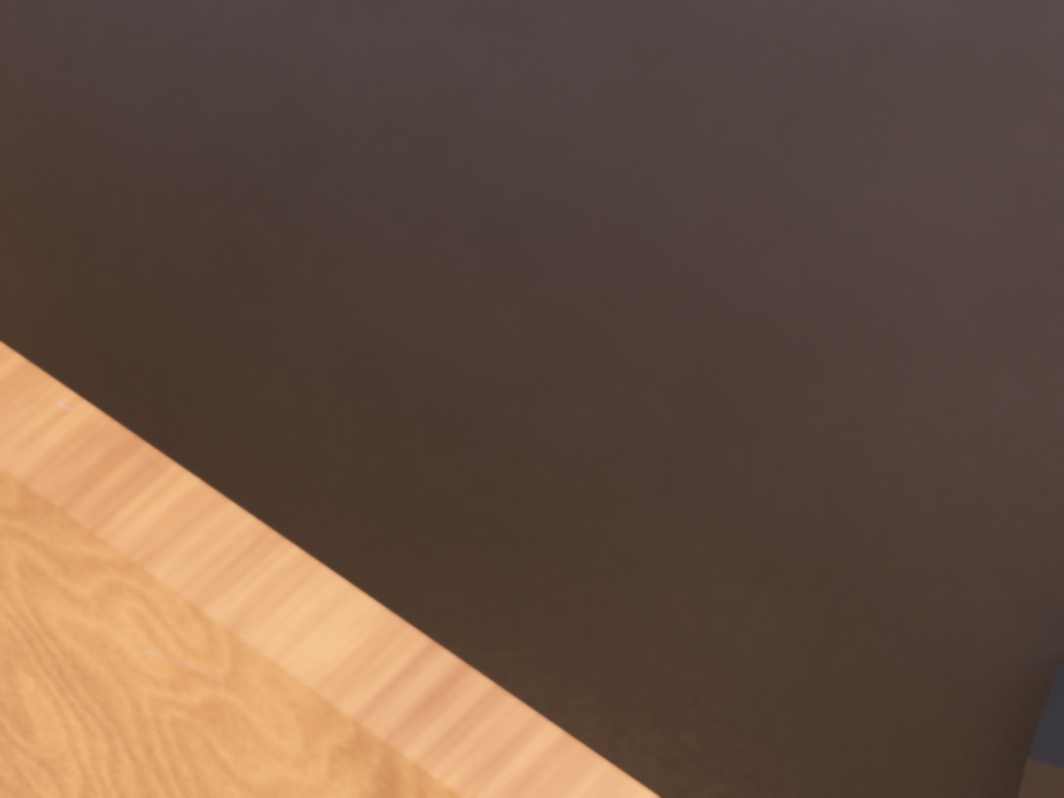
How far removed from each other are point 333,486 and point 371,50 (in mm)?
141

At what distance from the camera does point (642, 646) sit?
0.659m

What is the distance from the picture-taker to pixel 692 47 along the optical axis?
51.6 cm

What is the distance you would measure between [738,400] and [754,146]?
7.1cm

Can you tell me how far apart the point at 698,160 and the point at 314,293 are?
0.109 m

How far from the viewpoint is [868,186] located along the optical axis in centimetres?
52.5

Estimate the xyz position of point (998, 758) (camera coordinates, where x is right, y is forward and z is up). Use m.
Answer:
(0.103, 0.638, -0.080)

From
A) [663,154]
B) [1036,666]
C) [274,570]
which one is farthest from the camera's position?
[1036,666]

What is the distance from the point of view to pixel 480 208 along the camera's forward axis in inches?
22.44

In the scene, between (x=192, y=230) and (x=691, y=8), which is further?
(x=192, y=230)

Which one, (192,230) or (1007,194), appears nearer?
(1007,194)

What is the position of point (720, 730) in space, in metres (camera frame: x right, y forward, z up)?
(0.044, 0.672, -0.077)

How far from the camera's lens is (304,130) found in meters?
0.573

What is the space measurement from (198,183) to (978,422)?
0.550ft

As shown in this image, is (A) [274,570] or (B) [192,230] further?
(B) [192,230]

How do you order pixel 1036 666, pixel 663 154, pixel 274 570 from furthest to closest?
pixel 1036 666
pixel 663 154
pixel 274 570

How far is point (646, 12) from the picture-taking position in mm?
514

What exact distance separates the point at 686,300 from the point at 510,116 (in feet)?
0.171

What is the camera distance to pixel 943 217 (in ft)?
1.717

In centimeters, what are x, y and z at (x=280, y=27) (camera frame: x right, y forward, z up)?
(-4.8, 55.4, 7.1)

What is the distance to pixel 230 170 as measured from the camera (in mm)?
591

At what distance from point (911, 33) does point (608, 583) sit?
0.190 metres

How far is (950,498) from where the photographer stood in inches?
22.84
